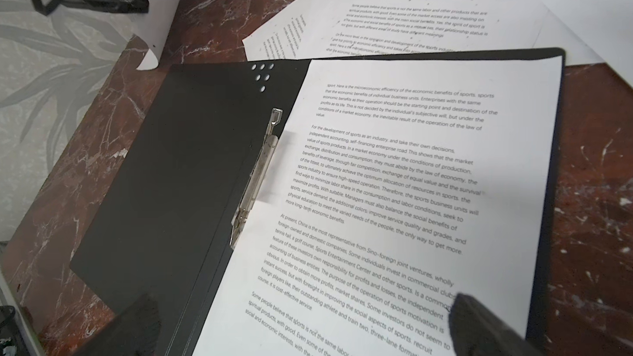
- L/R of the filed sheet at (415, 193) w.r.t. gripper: right
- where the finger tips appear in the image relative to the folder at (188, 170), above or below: below
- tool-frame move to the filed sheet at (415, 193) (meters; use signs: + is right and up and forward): (0.09, -0.04, 0.11)
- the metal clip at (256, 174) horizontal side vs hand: left
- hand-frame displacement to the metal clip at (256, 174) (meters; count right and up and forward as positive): (-0.04, -0.06, 0.16)
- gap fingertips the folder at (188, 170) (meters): 0.30
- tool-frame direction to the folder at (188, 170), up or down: down
